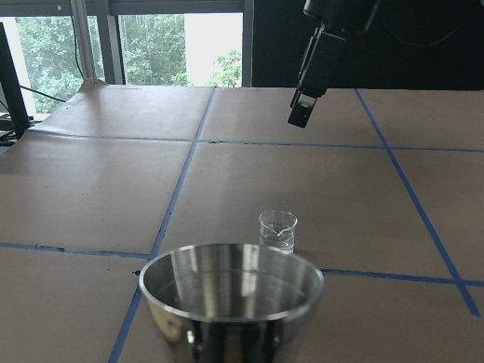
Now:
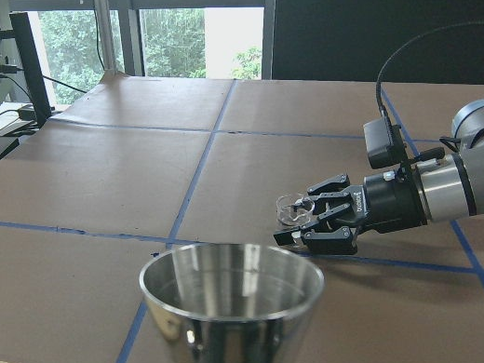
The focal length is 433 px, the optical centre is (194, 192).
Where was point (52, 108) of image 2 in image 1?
[30, 118]
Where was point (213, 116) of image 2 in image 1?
[194, 125]
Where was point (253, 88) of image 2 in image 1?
[233, 96]
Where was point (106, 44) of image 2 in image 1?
[85, 52]
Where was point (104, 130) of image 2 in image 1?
[84, 141]
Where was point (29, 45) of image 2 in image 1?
[5, 54]
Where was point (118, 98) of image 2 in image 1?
[98, 107]
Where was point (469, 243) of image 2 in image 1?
[448, 253]
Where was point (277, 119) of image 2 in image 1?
[258, 128]
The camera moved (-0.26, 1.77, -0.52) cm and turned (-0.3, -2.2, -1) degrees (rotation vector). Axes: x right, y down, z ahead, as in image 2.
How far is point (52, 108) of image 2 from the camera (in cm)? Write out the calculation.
Match in image 1: (30, 118)
Lens distortion: small
Corrected for the turn = (30, 118) rotated by (0.3, 2.2, 1) degrees = (50, 114)
Shift in y = 114 − 108 = 6 px, too small to triangulate
Depth by eye ≈ 114.5 cm
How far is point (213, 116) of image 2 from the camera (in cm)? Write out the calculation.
Match in image 1: (194, 125)
Lens distortion: small
Corrected for the turn = (194, 125) rotated by (0.3, 2.2, 1) degrees = (212, 123)
Shift in y = 123 − 116 = 7 px, too small to triangulate
Depth by eye ≈ 103.0 cm
